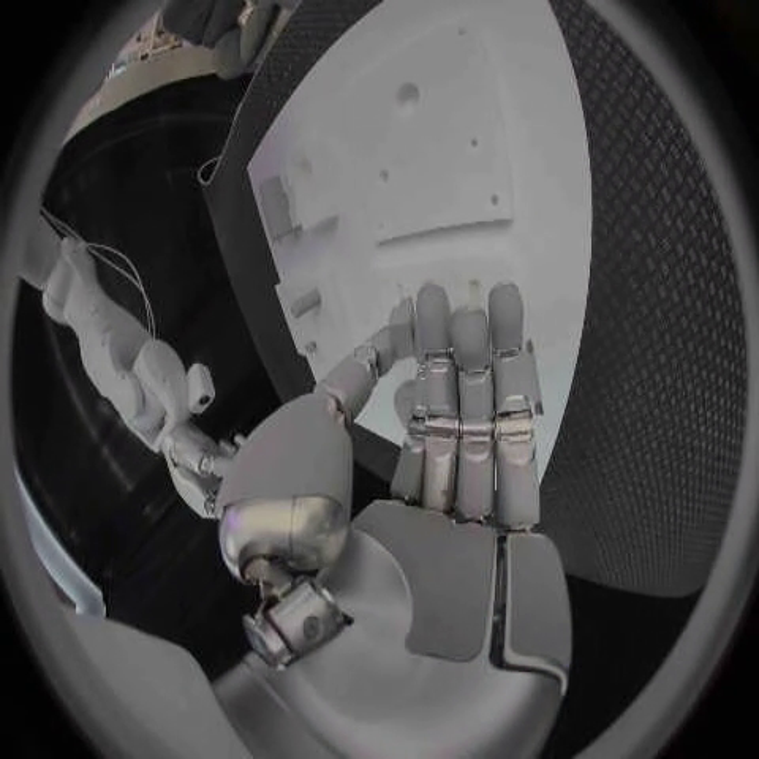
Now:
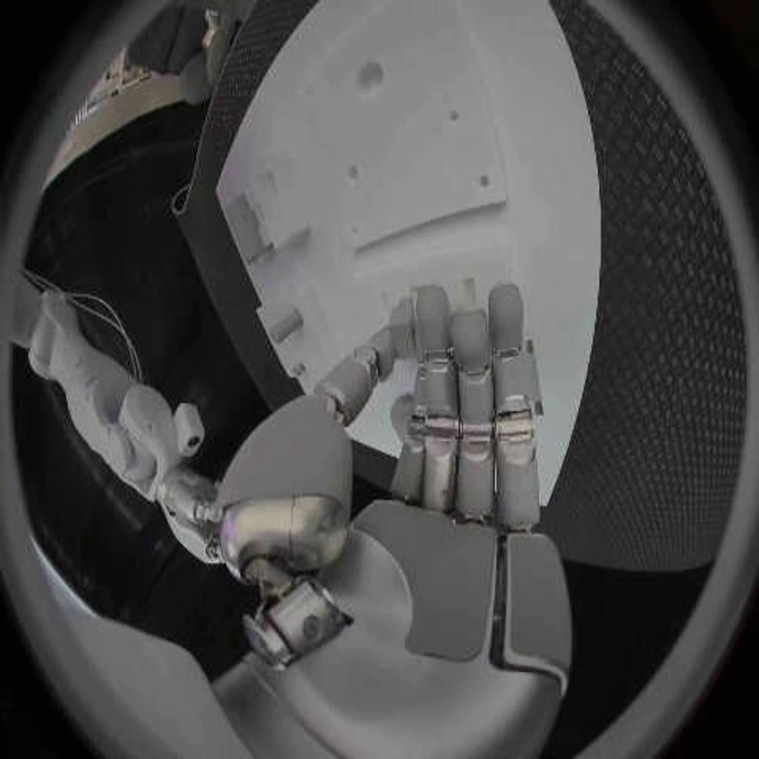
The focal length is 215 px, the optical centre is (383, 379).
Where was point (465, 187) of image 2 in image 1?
[477, 203]
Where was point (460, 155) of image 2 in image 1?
[476, 176]
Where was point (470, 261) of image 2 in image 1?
[477, 266]
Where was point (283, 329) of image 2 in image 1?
[302, 306]
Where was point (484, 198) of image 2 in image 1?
[493, 214]
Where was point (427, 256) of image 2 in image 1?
[441, 257]
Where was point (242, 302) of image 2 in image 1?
[260, 277]
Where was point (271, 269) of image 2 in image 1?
[295, 249]
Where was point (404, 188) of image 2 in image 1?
[426, 197]
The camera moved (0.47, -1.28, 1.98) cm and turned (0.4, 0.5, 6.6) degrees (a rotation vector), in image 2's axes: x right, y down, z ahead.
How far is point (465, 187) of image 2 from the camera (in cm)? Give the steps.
Same point in image 1: (477, 203)
Lens distortion: too large to triangulate
Depth ≈ 8.9 cm
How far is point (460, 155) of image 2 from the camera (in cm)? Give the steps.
Same point in image 1: (476, 176)
Lens distortion: too large to triangulate
Depth ≈ 8.2 cm
